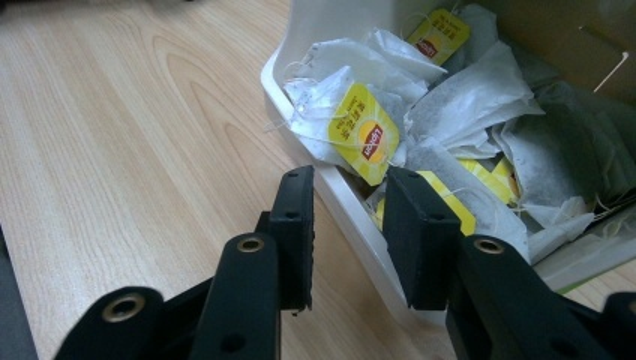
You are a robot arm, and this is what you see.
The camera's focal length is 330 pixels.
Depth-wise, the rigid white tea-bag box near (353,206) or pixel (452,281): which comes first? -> pixel (452,281)
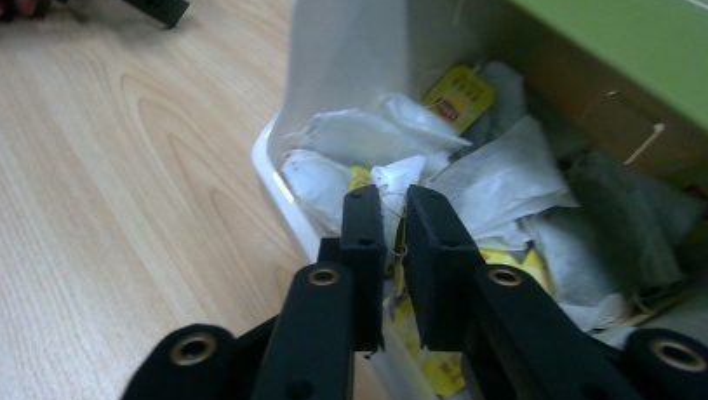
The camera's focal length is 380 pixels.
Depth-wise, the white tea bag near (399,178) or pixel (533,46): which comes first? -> the white tea bag near (399,178)
